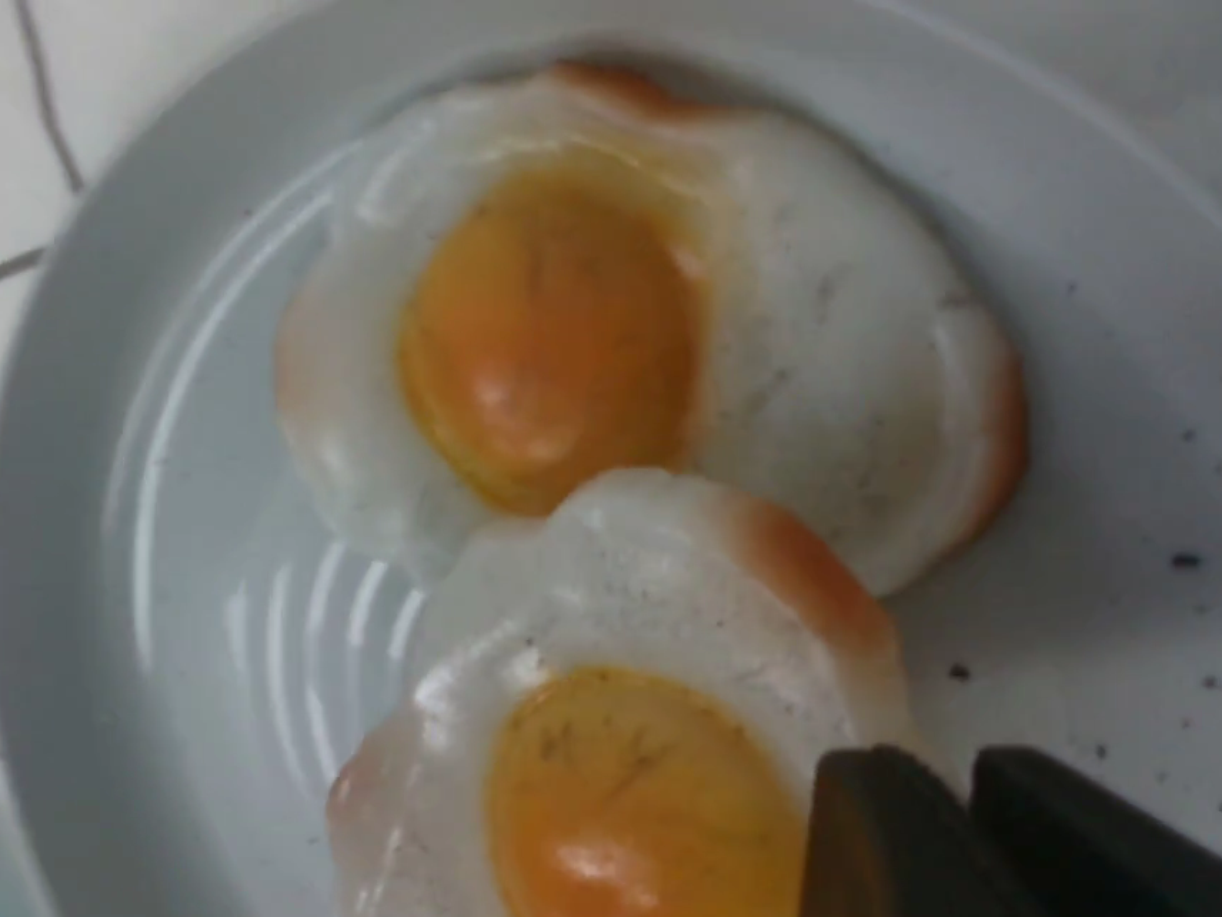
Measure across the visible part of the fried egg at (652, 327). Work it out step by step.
Actual size ≈ 8.7 cm
Opposite edges: (284, 317), (1006, 337)
Size in pixels = √((1006 − 284)² + (337 − 317)²) = 722 px
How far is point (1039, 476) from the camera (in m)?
0.132
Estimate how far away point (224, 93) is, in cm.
15.0
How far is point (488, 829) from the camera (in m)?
0.134
